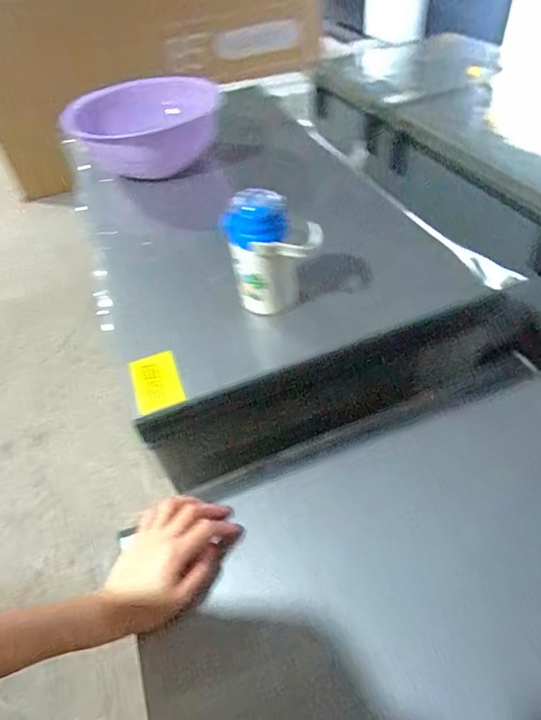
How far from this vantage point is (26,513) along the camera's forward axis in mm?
1528

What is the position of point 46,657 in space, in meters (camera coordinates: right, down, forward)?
(-0.188, 0.249, 0.379)

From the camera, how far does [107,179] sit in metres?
1.082

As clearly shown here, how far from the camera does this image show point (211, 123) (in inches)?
37.96

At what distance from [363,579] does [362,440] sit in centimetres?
18.2

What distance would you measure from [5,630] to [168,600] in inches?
5.03

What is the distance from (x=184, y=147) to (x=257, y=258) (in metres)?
0.530

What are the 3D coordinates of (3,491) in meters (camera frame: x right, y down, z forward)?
(-0.924, 0.456, 1.569)

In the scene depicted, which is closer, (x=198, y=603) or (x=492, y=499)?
(x=198, y=603)

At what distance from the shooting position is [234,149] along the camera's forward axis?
41.71 inches

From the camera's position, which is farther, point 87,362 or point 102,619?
point 87,362

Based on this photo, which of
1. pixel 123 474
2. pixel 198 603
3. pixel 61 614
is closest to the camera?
pixel 61 614

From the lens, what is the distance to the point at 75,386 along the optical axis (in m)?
1.727

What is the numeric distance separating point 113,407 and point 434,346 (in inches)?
52.32

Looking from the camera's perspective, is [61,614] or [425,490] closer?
[61,614]

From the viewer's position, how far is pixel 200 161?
1043 mm

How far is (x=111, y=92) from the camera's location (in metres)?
1.114

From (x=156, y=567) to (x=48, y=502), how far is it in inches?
52.58

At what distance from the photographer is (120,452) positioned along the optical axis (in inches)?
67.33

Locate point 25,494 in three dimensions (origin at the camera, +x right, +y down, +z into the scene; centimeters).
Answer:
(-84.2, 46.4, 156.1)

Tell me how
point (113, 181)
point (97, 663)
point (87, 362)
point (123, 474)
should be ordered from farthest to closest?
point (87, 362), point (123, 474), point (113, 181), point (97, 663)

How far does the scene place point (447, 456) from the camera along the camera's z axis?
1.863ft

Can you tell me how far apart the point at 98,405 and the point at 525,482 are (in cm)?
151.3
